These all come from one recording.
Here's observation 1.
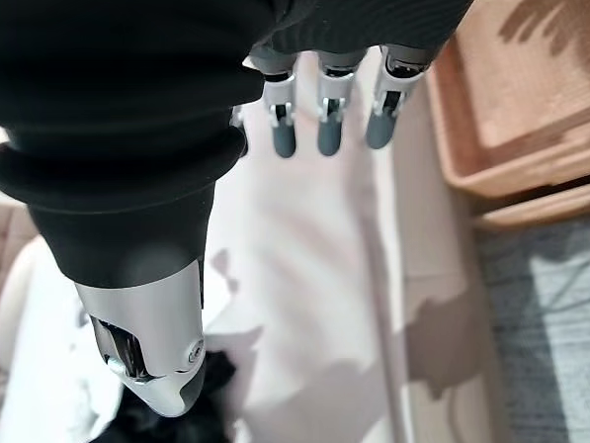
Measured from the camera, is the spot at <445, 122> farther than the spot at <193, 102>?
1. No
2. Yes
2

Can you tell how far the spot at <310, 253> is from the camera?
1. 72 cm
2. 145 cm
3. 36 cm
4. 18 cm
3

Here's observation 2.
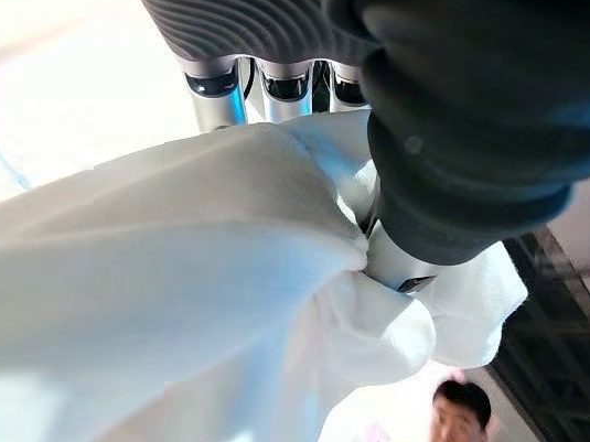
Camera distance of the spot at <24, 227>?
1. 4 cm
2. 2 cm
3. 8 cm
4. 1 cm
3

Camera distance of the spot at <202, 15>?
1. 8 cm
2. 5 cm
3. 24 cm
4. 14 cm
1

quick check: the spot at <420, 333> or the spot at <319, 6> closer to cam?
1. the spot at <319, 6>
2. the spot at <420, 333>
1

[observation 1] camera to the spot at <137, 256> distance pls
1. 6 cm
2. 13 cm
1

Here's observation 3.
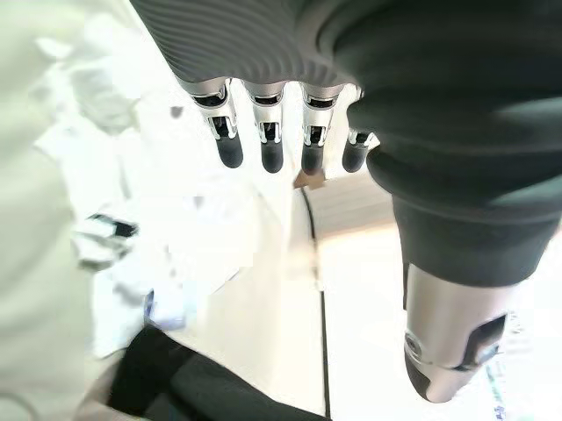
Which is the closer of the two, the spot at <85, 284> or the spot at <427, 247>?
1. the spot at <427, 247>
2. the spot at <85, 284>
1

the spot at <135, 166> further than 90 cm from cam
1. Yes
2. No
2

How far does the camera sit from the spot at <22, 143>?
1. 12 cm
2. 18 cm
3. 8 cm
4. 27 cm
4

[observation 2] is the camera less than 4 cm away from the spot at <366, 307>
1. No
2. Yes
1

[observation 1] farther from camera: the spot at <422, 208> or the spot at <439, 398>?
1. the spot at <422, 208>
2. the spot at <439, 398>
1

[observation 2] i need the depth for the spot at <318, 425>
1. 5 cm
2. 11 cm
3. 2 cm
2

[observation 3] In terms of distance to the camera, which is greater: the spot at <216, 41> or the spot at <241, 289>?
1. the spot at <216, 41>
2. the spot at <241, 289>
2

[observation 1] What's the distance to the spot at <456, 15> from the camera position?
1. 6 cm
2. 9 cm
2

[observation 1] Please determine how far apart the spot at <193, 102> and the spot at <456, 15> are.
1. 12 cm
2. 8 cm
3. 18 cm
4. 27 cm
2

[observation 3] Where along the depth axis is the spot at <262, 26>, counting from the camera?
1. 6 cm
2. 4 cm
1

